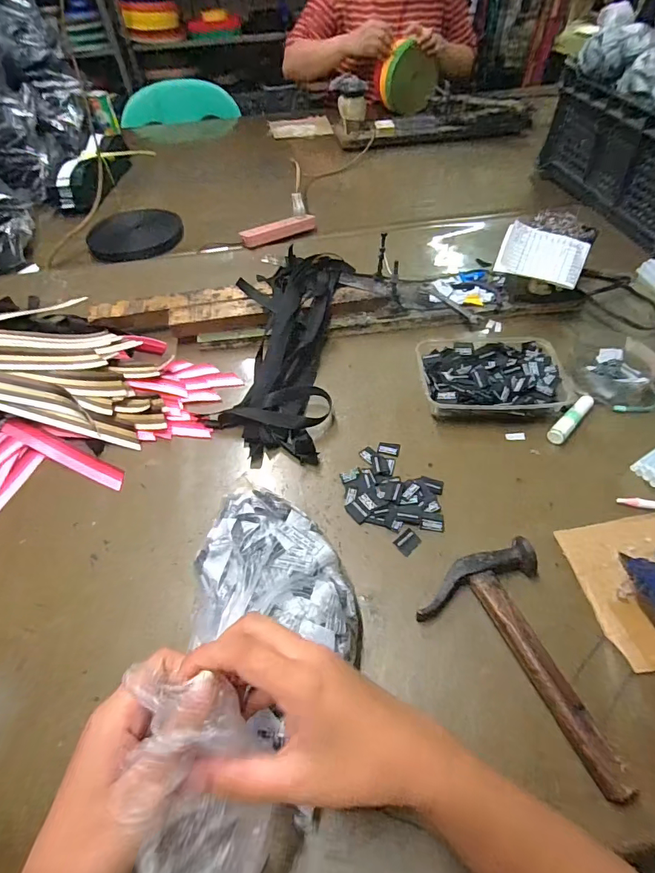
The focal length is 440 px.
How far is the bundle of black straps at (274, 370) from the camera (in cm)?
56.9
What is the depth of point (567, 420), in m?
0.499
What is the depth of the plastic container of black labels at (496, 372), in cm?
54.2
